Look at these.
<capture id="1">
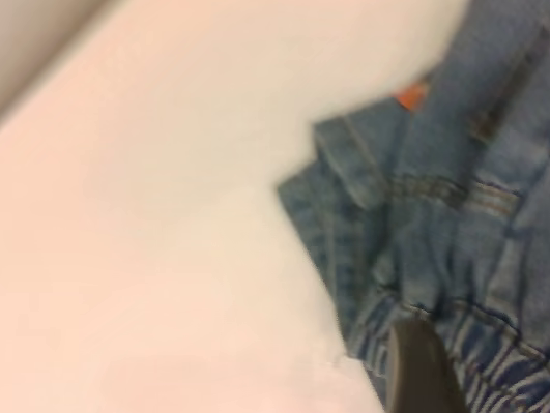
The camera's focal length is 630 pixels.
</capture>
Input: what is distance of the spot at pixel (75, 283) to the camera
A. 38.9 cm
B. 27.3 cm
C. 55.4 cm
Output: A. 38.9 cm
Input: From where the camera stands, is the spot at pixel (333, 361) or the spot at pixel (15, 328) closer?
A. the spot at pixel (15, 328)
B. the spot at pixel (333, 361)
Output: B. the spot at pixel (333, 361)
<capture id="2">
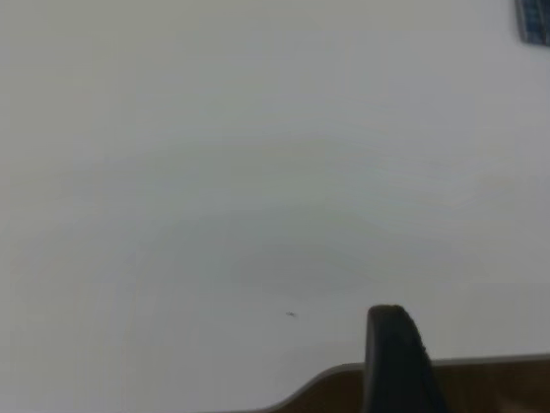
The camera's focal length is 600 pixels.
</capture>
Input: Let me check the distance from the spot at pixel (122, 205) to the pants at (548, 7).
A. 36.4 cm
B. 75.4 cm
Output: A. 36.4 cm
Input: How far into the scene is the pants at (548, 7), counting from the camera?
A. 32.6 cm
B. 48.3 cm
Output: B. 48.3 cm
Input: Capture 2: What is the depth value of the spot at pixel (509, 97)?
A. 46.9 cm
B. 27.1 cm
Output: A. 46.9 cm
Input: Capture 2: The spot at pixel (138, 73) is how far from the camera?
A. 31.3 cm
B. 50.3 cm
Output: B. 50.3 cm
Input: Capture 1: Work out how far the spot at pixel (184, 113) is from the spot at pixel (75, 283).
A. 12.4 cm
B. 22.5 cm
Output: A. 12.4 cm
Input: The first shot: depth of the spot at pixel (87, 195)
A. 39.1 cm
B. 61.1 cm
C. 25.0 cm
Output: A. 39.1 cm
